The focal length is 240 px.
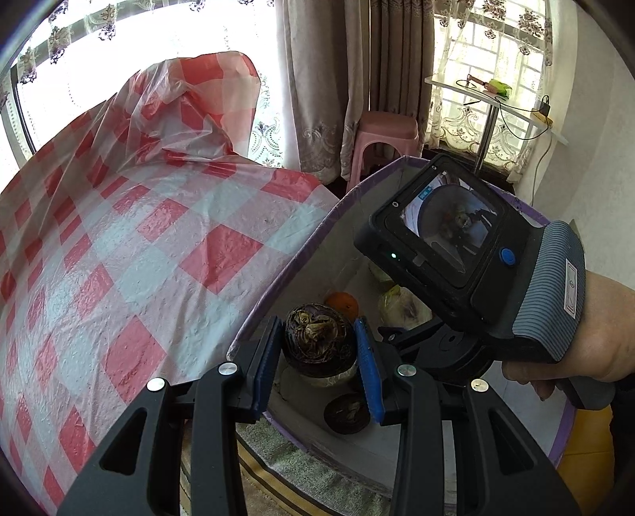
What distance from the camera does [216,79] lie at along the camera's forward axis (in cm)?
24.5

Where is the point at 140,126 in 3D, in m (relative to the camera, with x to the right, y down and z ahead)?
(-0.301, -0.232, 0.281)

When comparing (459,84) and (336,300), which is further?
(459,84)

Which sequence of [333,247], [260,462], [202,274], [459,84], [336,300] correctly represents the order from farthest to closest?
[459,84] → [336,300] → [333,247] → [202,274] → [260,462]

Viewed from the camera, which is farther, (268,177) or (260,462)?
(268,177)

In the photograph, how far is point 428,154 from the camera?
145.4 cm

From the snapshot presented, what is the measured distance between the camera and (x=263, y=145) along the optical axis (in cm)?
99.1

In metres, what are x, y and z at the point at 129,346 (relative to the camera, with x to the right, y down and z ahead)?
(-0.145, 0.063, 0.138)

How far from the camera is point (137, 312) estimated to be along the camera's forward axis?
0.156 metres

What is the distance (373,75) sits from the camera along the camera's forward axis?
42.22 inches

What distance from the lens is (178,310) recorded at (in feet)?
0.515

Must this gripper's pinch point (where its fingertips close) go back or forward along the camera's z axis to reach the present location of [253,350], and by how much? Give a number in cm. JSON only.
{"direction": "back", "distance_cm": 4.1}

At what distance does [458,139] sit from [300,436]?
1.875 m

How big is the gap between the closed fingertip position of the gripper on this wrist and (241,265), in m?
0.084

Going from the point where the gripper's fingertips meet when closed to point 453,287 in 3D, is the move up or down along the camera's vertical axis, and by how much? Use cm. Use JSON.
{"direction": "up", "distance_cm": 2.4}

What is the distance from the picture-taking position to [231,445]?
4.8 centimetres

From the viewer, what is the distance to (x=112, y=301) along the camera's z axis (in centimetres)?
16.1

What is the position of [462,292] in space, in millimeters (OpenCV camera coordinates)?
(62, 13, 92)

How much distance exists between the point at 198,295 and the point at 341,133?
3.425 feet

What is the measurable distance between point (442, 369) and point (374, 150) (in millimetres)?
1517

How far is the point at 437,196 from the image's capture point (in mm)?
118

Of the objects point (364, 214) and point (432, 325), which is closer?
point (432, 325)

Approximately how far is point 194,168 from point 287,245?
21.1 centimetres

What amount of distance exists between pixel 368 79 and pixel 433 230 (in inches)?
55.74

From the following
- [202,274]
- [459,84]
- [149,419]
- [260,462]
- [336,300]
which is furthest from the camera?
[459,84]

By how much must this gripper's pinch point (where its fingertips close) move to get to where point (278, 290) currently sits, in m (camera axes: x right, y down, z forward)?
(-0.028, -0.016, 0.038)

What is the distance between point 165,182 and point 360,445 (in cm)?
39.0
